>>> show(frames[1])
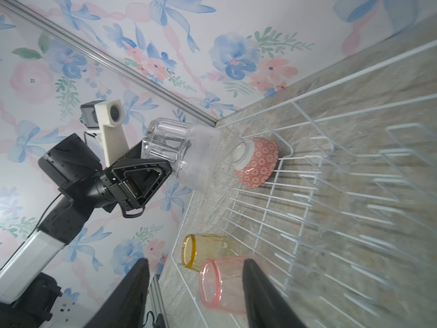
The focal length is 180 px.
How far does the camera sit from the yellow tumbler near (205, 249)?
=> 0.378m
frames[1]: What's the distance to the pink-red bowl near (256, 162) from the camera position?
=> 0.391m
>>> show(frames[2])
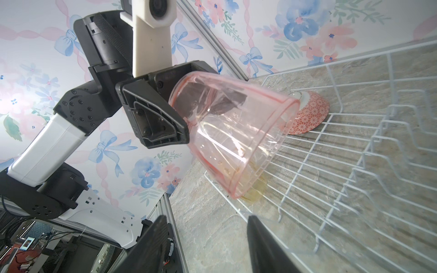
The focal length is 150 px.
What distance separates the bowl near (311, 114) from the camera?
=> 0.341m
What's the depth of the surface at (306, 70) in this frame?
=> 0.517m
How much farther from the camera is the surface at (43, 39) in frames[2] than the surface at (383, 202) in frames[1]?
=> 0.266m
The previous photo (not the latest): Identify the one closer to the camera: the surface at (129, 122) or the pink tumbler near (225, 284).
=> The pink tumbler near (225, 284)
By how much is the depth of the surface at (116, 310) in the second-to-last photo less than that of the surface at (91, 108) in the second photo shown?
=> 0.172m
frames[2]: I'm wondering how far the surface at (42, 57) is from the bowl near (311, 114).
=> 0.846m
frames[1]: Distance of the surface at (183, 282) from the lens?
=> 0.566m
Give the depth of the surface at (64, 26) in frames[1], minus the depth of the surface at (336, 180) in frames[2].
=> 0.330m
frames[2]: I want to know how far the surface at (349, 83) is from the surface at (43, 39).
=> 0.937m
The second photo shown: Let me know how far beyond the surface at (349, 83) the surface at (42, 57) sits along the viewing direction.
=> 0.149m
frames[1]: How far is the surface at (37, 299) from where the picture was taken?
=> 0.336m
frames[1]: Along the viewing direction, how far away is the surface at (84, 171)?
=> 0.268m
